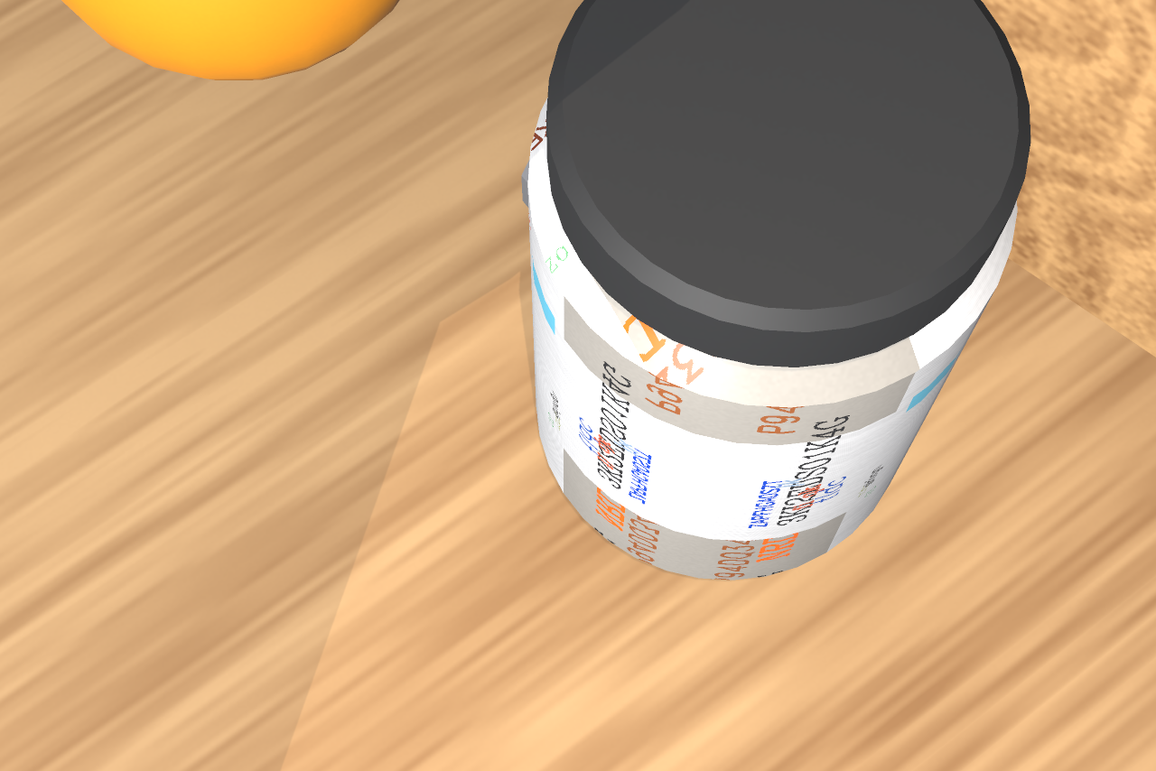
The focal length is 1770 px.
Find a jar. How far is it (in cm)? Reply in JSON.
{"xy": [760, 260], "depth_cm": 21.0}
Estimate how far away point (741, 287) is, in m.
0.209
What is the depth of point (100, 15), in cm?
30.5
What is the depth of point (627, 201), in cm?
21.3
